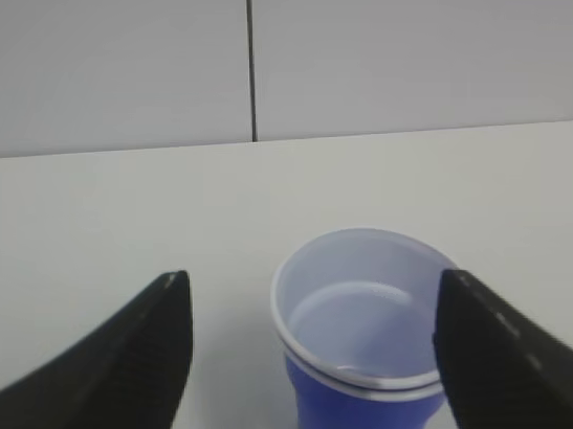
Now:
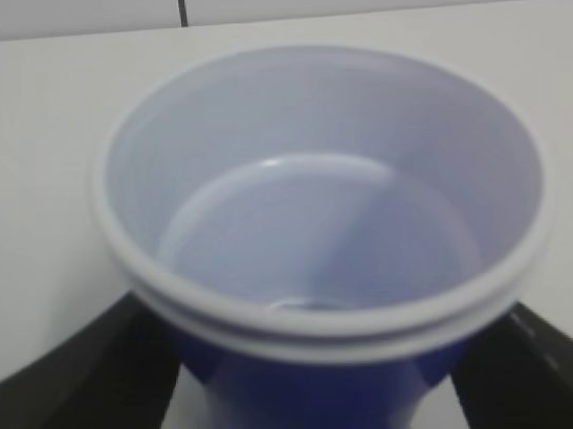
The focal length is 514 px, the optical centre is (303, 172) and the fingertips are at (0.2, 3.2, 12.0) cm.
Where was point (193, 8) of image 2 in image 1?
[262, 128]
